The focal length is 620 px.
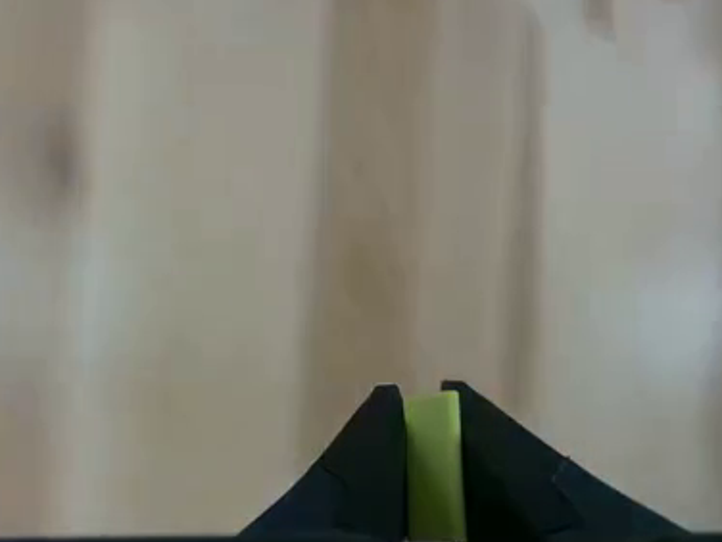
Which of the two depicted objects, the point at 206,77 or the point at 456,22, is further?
the point at 456,22

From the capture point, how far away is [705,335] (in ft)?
0.982

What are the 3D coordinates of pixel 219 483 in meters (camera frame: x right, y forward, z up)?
(-0.055, 0.239, -0.083)

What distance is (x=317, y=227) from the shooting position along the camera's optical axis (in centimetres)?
25.6

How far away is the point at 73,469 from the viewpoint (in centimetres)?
22.7

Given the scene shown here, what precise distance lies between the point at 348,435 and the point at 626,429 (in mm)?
244

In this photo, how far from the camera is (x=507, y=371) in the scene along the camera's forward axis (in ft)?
0.893

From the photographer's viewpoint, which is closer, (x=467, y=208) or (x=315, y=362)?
(x=315, y=362)

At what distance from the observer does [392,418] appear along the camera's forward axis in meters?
0.089

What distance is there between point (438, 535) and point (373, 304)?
175mm

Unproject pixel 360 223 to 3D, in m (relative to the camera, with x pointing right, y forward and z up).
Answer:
(0.000, 0.260, 0.019)

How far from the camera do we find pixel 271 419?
0.807 ft

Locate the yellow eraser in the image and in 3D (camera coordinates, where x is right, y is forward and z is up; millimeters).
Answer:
(434, 462), at (11, 89, -28)

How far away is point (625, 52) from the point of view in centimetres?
29.7

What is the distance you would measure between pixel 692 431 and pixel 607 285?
0.276ft

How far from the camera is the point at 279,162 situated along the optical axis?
253 mm

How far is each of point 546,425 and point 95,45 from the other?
9.56 inches
